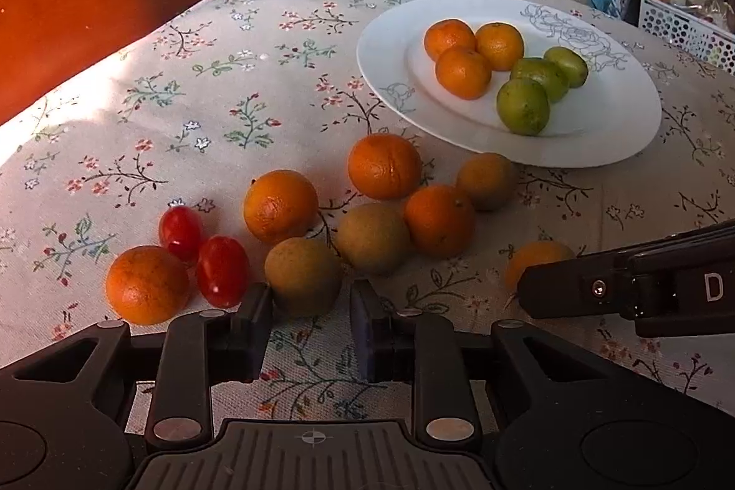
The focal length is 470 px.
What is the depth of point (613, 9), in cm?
40.9
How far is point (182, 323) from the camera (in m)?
0.102
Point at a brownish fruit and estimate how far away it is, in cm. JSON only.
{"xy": [303, 277], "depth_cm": 15.7}
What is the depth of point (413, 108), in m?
0.241
